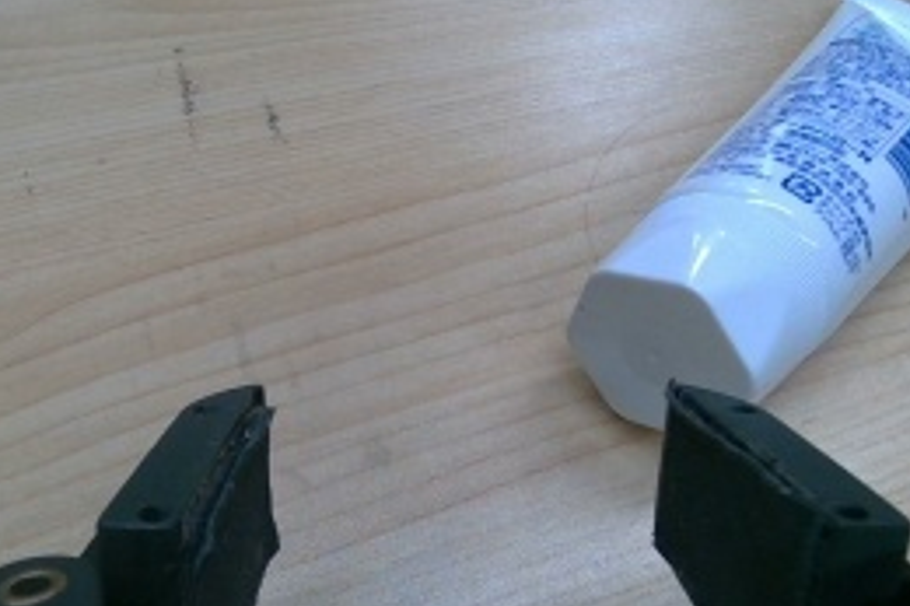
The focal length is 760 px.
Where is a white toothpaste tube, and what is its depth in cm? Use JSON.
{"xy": [904, 99], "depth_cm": 15.5}
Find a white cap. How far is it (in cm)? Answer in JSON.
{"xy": [715, 299], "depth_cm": 11.9}
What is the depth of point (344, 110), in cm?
20.2
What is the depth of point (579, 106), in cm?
20.0
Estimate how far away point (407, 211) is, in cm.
18.3
